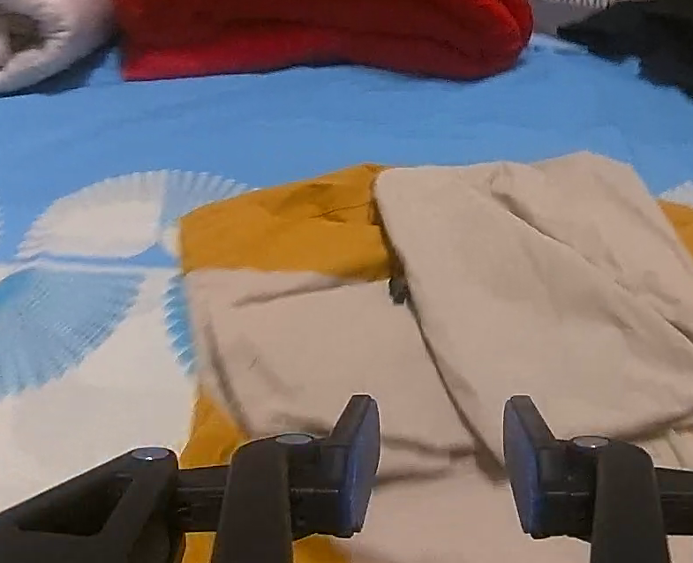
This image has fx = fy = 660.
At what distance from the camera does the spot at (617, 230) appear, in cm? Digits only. 51.0
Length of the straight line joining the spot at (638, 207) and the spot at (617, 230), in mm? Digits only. 36
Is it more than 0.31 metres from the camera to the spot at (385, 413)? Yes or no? Yes.
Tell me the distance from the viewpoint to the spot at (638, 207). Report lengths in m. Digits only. 0.522
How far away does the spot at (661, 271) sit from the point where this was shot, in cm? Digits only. 46.9
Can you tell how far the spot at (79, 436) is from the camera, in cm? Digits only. 39.6
